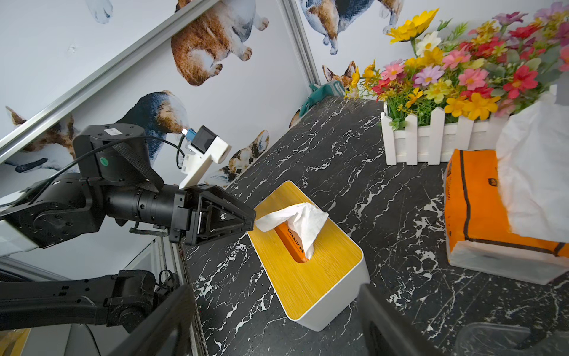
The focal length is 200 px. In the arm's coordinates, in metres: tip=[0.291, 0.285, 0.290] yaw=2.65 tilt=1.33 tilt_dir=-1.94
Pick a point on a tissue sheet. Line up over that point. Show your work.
Tissue sheet: pixel (295, 218)
Going straight down, the gripper lands: below the picture
Error right in the picture ≈ -0.035 m
Error up in the picture ≈ 0.147 m
Picture right, in the arm's axes = (cos(yaw), sin(yaw)) = (cos(2.65), sin(2.65)) = (-0.882, 0.472)
Picture up, in the arm's axes = (-sin(yaw), cos(yaw)) = (-0.472, -0.882)
Move = error right × picture right + error up × picture up = -0.035 × (-0.882, 0.472) + 0.147 × (-0.472, -0.882) = (-0.039, -0.146) m
New position = tip + move = (0.291, 0.285) + (-0.039, -0.146) = (0.252, 0.139) m
Length of the move = √((-0.039)² + (-0.146)²) = 0.151 m
Lined up before moving (within 0.02 m)? 0.151 ≥ 0.02, so no
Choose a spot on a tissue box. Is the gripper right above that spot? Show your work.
Tissue box: pixel (320, 277)
Going straight down, the gripper lands: below the picture
Error right in the picture ≈ -0.021 m
Error up in the picture ≈ 0.082 m
Picture right, in the arm's axes = (cos(yaw), sin(yaw)) = (cos(2.65), sin(2.65)) = (-0.882, 0.472)
Picture up, in the arm's axes = (-sin(yaw), cos(yaw)) = (-0.472, -0.882)
Move = error right × picture right + error up × picture up = -0.021 × (-0.882, 0.472) + 0.082 × (-0.472, -0.882) = (-0.020, -0.082) m
New position = tip + move = (0.291, 0.285) + (-0.020, -0.082) = (0.271, 0.203) m
Length of the move = √((-0.020)² + (-0.082)²) = 0.084 m
Lined up (within 0.02 m)? 0.084 ≥ 0.02, so no
